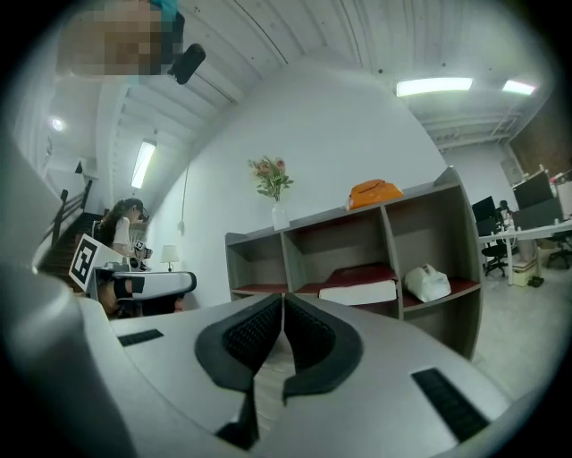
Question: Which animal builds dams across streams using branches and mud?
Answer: A beaver

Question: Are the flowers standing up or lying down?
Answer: The flowers are standing upright in a vase.

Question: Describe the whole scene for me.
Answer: This is a wide, fisheye view of a bright white room that looks like an office or workspace. A low grey shelf unit stands against the wall with items on and in it, and desks and chairs can be seen off to the right. On the left, a person with dark hair is near a white table, and the black jaws of a gripper are at the bottom.

Question: ok so the point at 189,194 and the point at 375,171, which one is further away from the camera in this shot
Answer: point at 189,194

Question: How much is the distance from the point at 358,284 to the point at 189,194? Measure in mm. Digits only.
Answer: 1640

Question: Which one is closer to the lens, the point at 400,150 or the point at 358,284, in this image?
Answer: point at 358,284

Question: please estimate depth for the point at 348,131
Measure in mm. Digits only.
Answer: 518

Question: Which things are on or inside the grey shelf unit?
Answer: There is a vase of flowers, an orange bag-like item, a white bag, and some red and white flat items.

